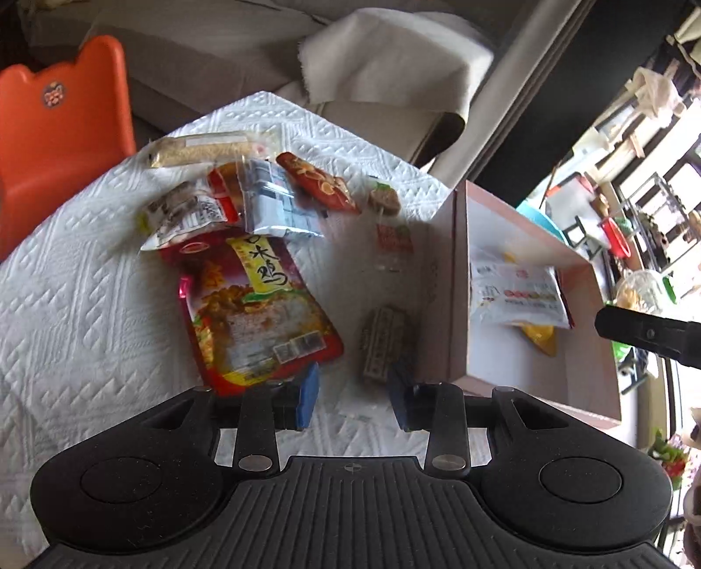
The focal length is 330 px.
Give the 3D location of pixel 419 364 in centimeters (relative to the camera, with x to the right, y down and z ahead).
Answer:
(5.0, 5.5, 23.2)

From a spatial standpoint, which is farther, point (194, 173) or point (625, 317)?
point (194, 173)

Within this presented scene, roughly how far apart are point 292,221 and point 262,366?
11.0cm

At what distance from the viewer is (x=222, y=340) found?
0.187 metres

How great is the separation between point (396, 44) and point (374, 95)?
116mm

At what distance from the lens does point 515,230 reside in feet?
1.016

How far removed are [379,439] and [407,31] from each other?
621 mm

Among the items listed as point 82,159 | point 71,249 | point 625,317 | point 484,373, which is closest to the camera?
point 625,317

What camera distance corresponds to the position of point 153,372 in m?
0.177

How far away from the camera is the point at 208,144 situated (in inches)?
10.47

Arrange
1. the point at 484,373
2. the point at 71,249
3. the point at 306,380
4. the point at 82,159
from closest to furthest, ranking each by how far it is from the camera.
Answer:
the point at 306,380, the point at 71,249, the point at 484,373, the point at 82,159

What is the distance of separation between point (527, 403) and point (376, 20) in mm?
646

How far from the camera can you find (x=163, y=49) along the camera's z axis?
0.640 metres

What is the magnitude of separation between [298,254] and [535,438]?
0.226m

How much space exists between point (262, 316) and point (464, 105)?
483 mm

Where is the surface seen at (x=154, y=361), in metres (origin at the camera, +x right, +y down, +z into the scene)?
(-0.126, 0.047, 0.180)

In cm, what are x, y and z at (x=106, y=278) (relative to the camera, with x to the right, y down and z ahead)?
(-17.9, -0.8, 19.2)

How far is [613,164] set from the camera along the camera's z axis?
8.397 ft

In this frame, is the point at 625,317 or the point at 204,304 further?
the point at 204,304

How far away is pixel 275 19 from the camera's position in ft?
2.601

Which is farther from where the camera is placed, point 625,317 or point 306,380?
point 625,317

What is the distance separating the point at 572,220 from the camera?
195.4 centimetres

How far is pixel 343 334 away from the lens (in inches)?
9.37
